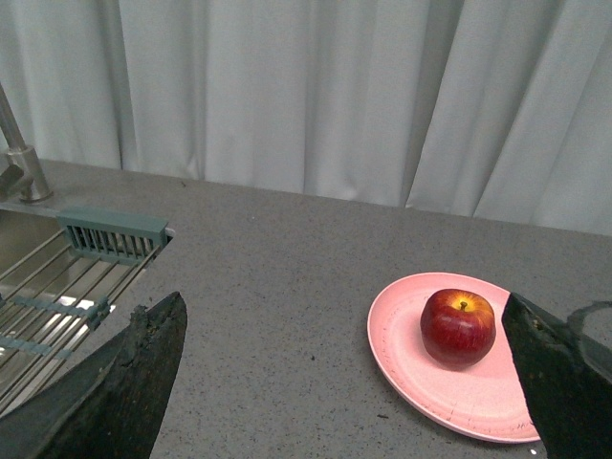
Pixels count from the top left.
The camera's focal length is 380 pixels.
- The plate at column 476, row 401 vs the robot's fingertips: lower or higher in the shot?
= lower
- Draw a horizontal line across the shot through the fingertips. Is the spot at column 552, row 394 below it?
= yes
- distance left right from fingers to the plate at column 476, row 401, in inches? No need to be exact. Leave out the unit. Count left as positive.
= -7
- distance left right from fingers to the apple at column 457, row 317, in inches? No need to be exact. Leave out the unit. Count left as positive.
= -6
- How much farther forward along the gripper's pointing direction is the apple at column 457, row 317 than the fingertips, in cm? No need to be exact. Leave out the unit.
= 22
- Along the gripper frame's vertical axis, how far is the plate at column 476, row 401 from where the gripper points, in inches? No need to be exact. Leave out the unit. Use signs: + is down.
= 11
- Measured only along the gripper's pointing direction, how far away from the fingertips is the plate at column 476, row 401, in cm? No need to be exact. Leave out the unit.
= 17
